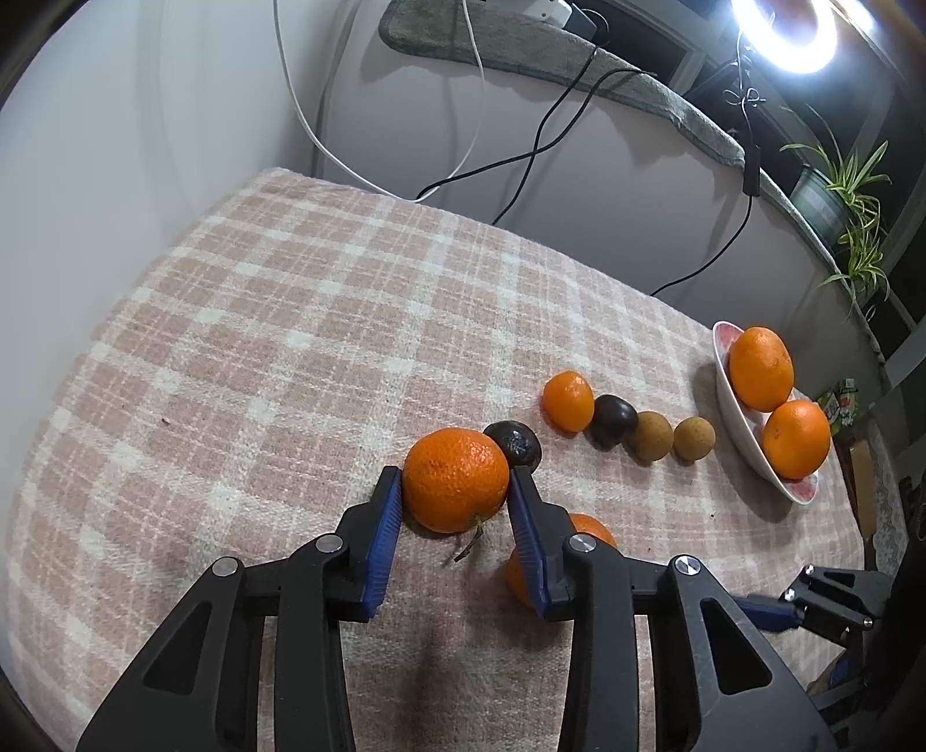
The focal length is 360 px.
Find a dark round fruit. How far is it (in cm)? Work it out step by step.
Location: (519, 442)
Edge pixels: (500, 421), (535, 468)
Size in pixels = √((535 − 500)² + (468 − 421)²) = 59 px
True size ≈ 2.3 cm
Distance from the camera = focal length × true size ÷ size in pixels = 360 × 2.3 ÷ 59 = 14.0 cm
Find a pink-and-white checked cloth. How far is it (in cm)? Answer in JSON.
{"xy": [319, 324], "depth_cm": 15.7}
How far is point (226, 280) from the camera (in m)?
0.153
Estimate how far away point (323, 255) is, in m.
0.184
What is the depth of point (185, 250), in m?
0.154
